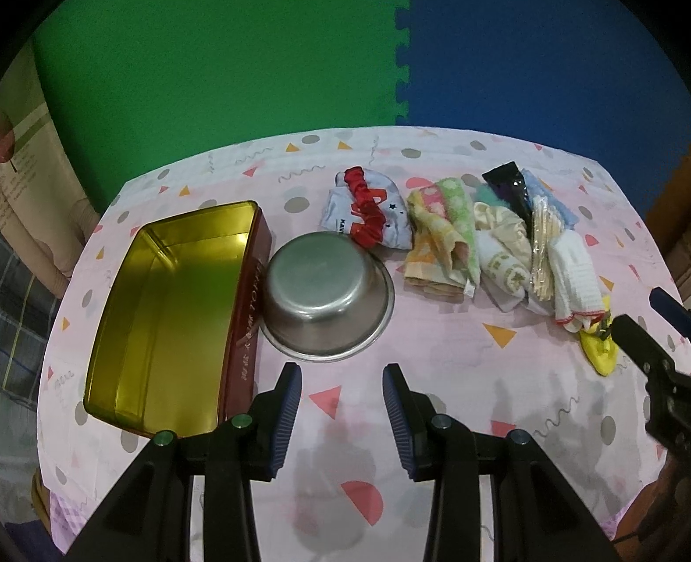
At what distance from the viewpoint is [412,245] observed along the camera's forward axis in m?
0.251

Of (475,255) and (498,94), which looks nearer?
(475,255)

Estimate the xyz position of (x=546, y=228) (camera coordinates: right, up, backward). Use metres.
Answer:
(0.194, 0.054, -0.203)

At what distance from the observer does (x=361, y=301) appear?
208mm

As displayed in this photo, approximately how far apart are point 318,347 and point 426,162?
309mm

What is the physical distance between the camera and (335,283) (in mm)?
209

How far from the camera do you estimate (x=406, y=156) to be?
370 millimetres

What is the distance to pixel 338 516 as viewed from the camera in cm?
14.2

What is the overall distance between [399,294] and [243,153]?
14.73 inches

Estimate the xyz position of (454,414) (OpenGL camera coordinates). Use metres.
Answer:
(0.088, -0.105, -0.182)

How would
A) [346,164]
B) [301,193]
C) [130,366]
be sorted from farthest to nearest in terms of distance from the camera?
[346,164]
[301,193]
[130,366]

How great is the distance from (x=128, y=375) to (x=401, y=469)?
287 millimetres

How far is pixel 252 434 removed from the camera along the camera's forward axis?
2.73 inches

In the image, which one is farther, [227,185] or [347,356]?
[227,185]

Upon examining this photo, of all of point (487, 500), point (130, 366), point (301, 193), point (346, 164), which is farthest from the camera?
point (346, 164)

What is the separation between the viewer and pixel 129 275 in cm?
24.4

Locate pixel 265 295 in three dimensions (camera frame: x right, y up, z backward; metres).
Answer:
(-0.066, -0.012, -0.215)

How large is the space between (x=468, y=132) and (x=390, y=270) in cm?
36.5

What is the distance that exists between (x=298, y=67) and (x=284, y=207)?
0.887 feet

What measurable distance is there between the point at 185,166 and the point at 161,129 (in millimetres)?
116

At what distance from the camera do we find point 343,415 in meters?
0.188

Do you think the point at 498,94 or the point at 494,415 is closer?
the point at 494,415

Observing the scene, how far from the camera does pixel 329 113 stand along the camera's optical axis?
0.419m
